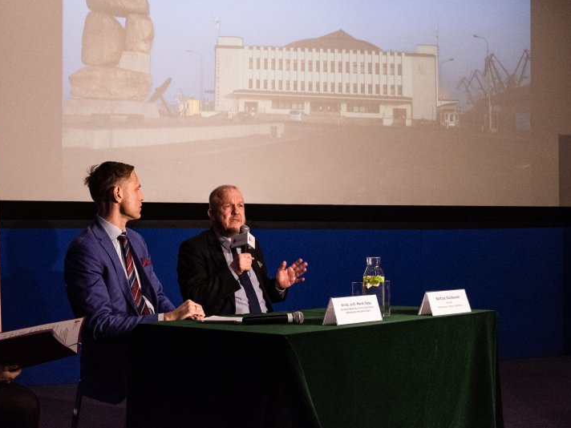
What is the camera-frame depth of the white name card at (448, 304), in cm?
277.1
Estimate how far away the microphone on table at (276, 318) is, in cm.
240.8
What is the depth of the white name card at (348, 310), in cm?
243.2
